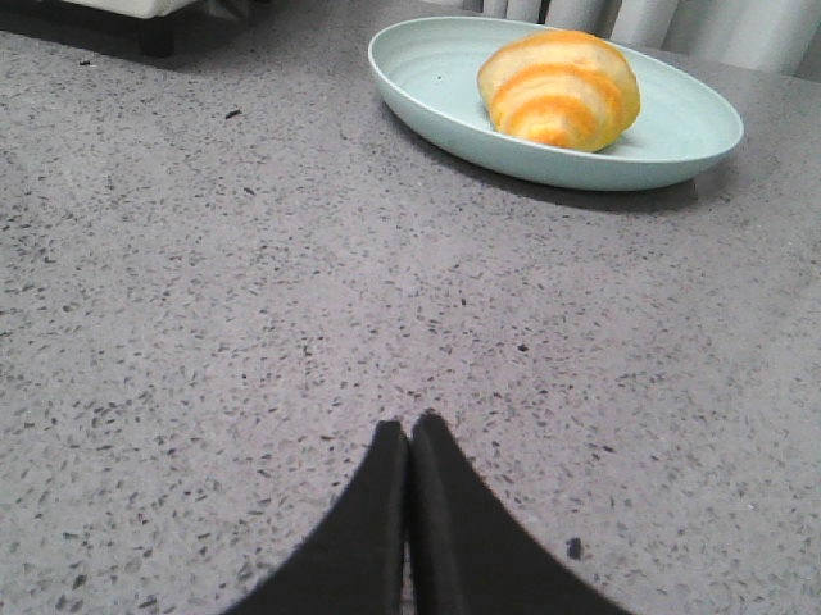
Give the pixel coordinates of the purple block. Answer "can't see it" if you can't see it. can't see it
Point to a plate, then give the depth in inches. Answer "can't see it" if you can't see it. x=423, y=77, 14.8 inches
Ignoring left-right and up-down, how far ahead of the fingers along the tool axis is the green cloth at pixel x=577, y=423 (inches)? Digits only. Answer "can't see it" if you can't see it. can't see it
